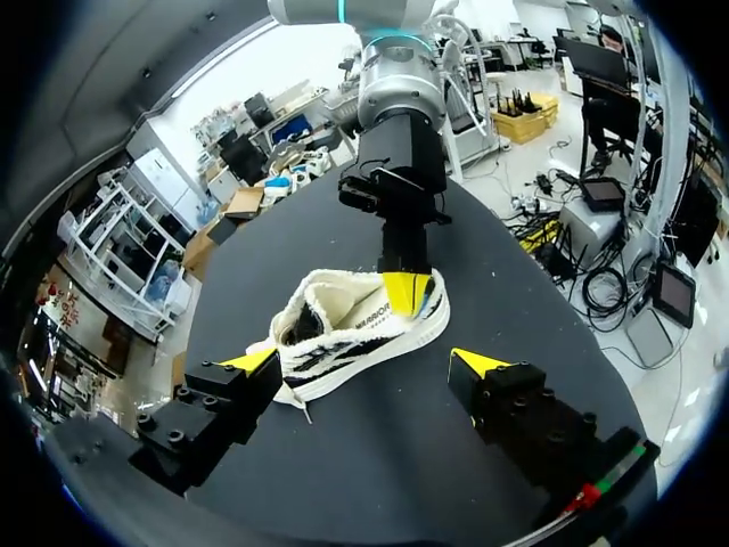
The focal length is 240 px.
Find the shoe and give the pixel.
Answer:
[343,331]

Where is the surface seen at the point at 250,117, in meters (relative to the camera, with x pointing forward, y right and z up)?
(3.474, -2.176, 2.790)

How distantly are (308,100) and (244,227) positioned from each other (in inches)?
149.79

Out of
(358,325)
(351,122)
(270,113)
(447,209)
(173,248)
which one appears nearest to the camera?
(358,325)

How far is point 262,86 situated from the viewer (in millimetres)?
3123

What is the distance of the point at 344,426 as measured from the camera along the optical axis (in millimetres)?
222

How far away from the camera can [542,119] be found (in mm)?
1442

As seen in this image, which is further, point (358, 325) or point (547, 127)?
point (547, 127)

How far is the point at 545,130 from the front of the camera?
60.91 inches

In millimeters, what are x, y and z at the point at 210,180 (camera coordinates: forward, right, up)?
(3296, -2678, 1486)

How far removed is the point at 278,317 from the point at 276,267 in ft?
0.777

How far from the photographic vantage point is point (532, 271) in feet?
0.774

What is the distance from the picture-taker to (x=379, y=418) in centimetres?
21.5

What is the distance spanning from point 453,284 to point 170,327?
3327 mm

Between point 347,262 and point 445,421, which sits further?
point 347,262

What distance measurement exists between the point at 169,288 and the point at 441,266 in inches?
130.84

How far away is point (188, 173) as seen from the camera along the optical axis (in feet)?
10.610

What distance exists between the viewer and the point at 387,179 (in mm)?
180
